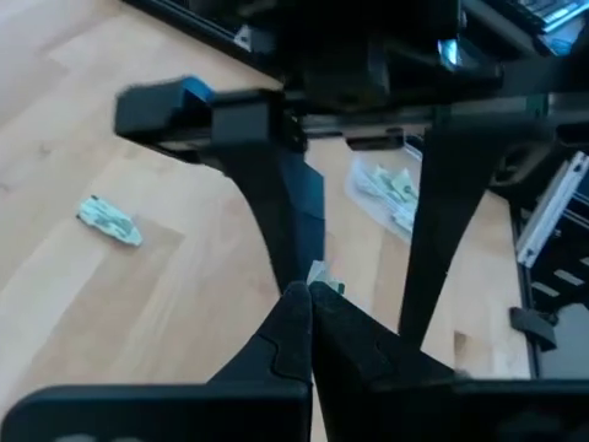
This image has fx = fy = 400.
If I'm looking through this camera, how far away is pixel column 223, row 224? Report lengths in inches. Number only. 14.6
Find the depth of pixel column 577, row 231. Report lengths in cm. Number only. 58.9
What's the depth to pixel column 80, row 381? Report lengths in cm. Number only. 25.4
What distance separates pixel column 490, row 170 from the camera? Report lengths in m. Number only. 0.110
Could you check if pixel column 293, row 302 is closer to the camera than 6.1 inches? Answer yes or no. Yes.
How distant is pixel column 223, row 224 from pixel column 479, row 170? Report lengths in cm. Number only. 28.5
